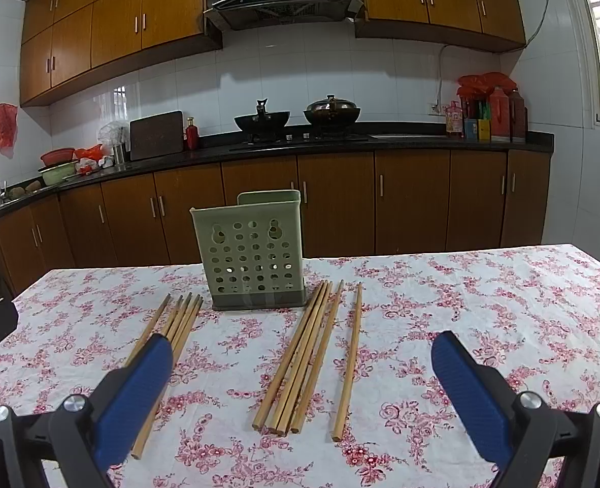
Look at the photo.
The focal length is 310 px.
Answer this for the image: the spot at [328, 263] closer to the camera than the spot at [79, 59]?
Yes

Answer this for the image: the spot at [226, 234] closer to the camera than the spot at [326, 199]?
Yes

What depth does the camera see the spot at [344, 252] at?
1.66 m

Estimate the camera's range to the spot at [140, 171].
1.50 m

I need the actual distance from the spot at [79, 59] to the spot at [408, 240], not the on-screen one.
2.40 m

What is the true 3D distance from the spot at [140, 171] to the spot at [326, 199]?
1.01 m

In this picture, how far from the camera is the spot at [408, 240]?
1.62 m

